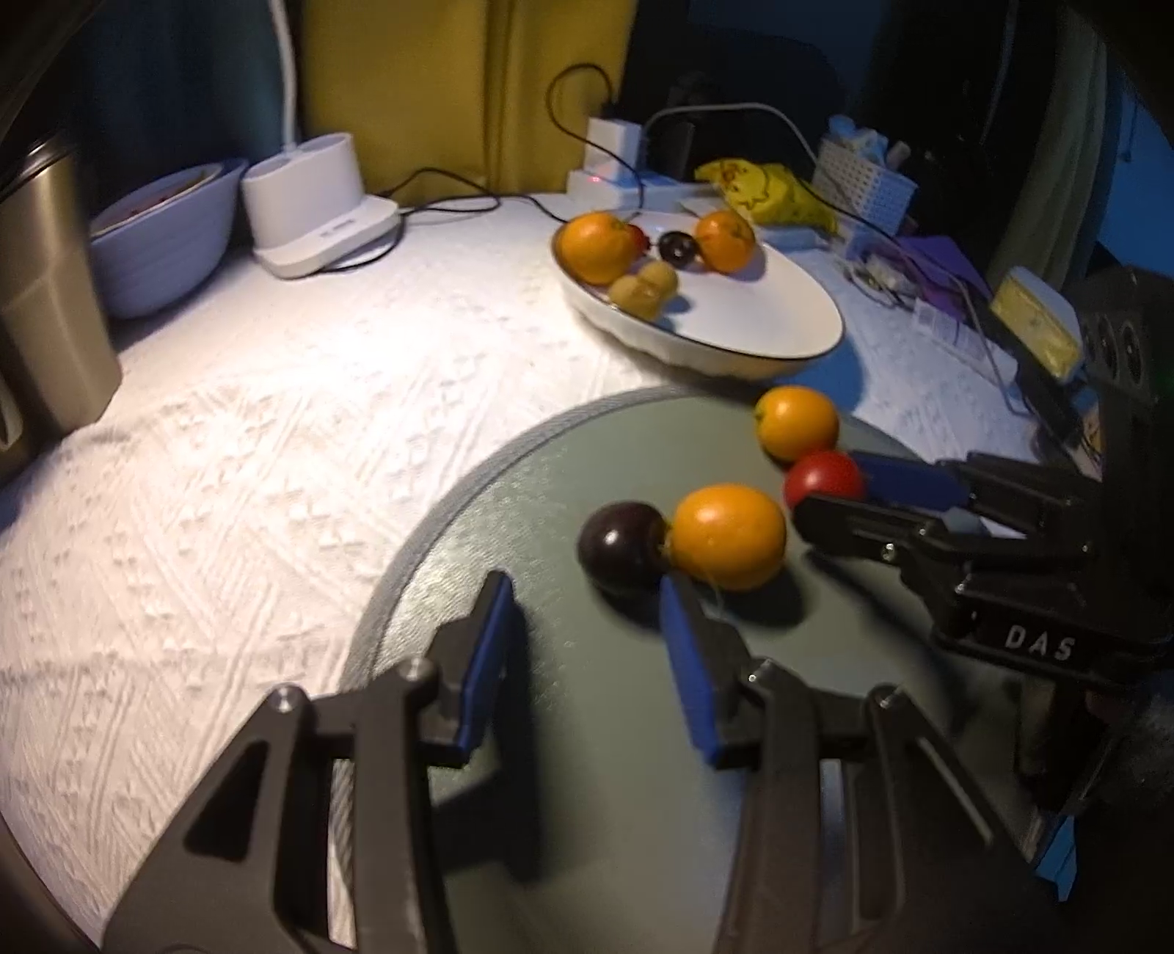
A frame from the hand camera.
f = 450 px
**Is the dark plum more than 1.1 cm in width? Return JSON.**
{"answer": true}

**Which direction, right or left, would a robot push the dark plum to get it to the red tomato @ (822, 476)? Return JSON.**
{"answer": "right"}

